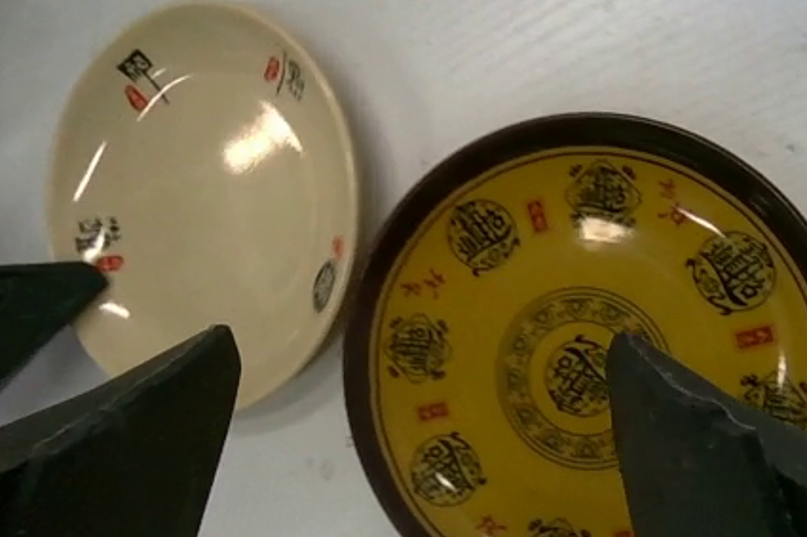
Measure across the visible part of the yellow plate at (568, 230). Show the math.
Actual size ~ 15.2 cm
Opposite edges: (401, 532), (773, 191)
Apparent size = sqrt((773 - 401)**2 + (532 - 191)**2) = 505 px
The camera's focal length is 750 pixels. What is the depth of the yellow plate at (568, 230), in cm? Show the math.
Depth = focal length * actual size / apparent size = 750 * 15.2 / 505 = 22.6 cm
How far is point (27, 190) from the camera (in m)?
0.336
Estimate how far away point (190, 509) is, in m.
0.127
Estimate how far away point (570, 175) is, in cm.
22.5
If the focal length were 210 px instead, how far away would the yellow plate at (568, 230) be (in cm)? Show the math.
Depth = focal length * actual size / apparent size = 210 * 15.2 / 505 = 6.3 cm
